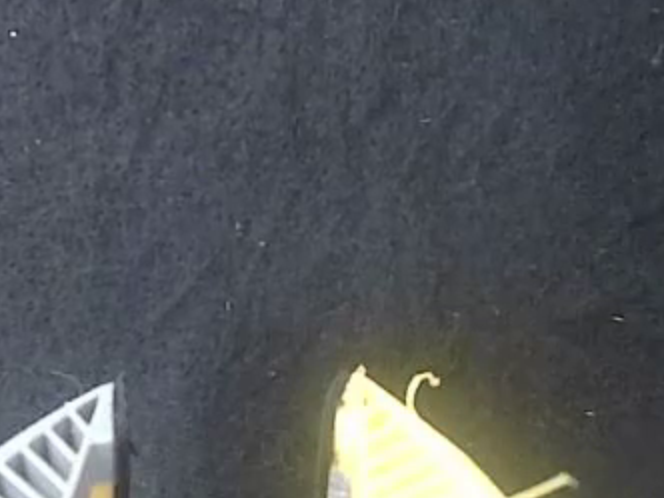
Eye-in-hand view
[request] Straight-line distance, the spot at pixel (237, 19) to the spot at pixel (165, 259) in mm? Reply in plain English.
[reply] I get 46 mm.
[request] Could you estimate how far the spot at pixel (173, 481) is from the camera in mm? Reply in plain English.
[reply] That's 149 mm.
[request] Please tell me the depth of the spot at pixel (173, 381) as seen from the camera. In mm, please. Reply in plain English.
[reply] Its depth is about 152 mm.
[request] How far away does the spot at pixel (237, 19) sit from the point where this was shot in mm? Reply in plain English.
[reply] About 166 mm.
[request] What's the distance to the spot at pixel (165, 259) from the camera position in mm? Reply in plain English.
[reply] Depth: 156 mm.
[request] How far from the camera would you say the spot at pixel (47, 153) is in mm? Reply in plain English.
[reply] It's about 159 mm away.
